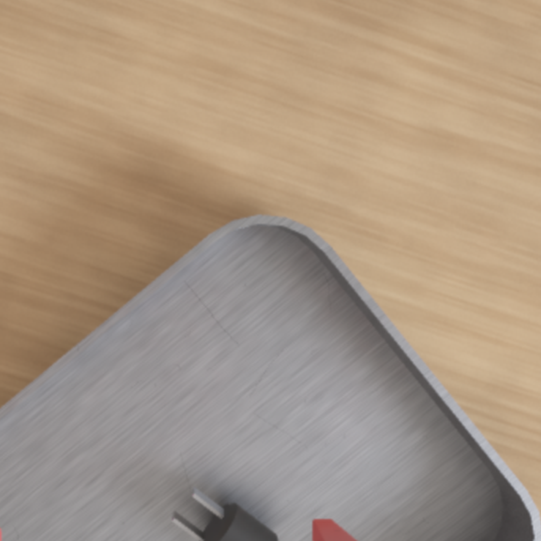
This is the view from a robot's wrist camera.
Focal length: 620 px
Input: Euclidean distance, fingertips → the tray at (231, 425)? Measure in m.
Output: 0.091 m.
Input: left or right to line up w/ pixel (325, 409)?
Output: Right.
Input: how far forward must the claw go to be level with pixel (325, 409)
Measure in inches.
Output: 3.4 in.
